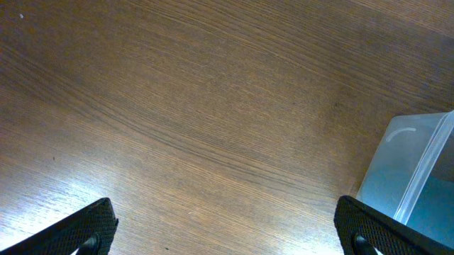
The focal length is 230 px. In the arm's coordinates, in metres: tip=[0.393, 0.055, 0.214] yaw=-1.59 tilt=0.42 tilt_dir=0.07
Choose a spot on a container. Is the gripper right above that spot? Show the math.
Container: at (407, 186)
Going straight down, the gripper lands at: (232, 145)
Offset right in the image: about 0.161 m
Offset up in the image: about -0.022 m
Image right, in the arm's axes = (cos(yaw), sin(yaw)) = (cos(-1.59), sin(-1.59)) = (-0.019, -1.000)
Image up, in the arm's axes = (-sin(yaw), cos(yaw)) = (1.000, -0.019)
Move = offset right * image right + offset up * image up = 0.161 * (-0.019, -1.000) + (-0.022) * (1.000, -0.019) = (-0.025, -0.161) m
Target = tip + move = (0.393, 0.055) + (-0.025, -0.161) = (0.368, -0.106) m
Distance to move = sqrt((-0.025)^2 + (-0.161)^2) = 0.163 m
Lined up (within 0.02 m)? 0.163 >= 0.02, so no
